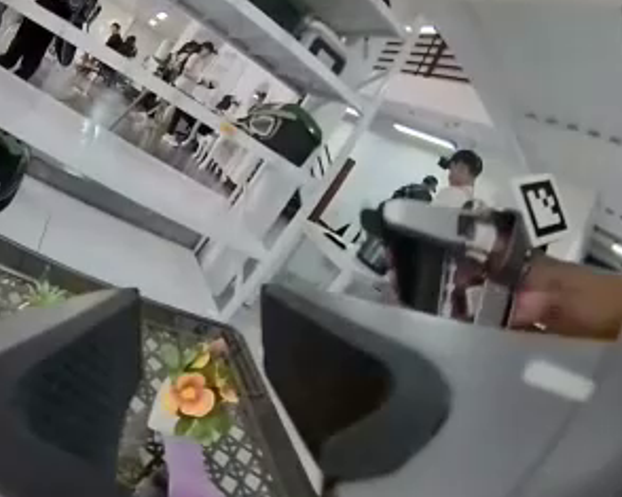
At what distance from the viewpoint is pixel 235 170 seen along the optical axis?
434.0cm

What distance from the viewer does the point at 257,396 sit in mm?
649

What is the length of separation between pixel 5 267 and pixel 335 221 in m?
5.820

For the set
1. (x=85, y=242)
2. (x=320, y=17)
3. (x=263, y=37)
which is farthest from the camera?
(x=320, y=17)

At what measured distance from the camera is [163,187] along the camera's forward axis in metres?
1.334

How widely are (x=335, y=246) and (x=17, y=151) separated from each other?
1.851 meters

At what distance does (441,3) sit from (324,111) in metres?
1.504

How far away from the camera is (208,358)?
1.301 feet

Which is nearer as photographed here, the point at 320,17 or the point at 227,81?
the point at 320,17

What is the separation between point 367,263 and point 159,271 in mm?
1282

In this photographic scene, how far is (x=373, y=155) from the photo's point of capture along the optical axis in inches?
237.72

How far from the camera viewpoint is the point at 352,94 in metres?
1.355

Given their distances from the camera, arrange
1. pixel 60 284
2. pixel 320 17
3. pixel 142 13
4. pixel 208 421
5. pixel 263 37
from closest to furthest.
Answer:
pixel 208 421 → pixel 60 284 → pixel 263 37 → pixel 320 17 → pixel 142 13

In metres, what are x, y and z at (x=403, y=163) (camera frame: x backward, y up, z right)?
(-5.639, 1.376, 1.634)

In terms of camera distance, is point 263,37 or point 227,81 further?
point 227,81

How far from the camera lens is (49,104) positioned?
1.010 meters

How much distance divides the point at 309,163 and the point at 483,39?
7.836 ft

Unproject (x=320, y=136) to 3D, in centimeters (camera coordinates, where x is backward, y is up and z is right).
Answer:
(-149.7, 52.1, 6.4)

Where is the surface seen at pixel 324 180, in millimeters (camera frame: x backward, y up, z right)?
(-1501, 305, 71)

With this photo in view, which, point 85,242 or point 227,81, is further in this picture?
point 227,81

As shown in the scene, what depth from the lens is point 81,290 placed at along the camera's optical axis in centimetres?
48.6

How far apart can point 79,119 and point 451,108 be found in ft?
14.755

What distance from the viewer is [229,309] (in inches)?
65.95
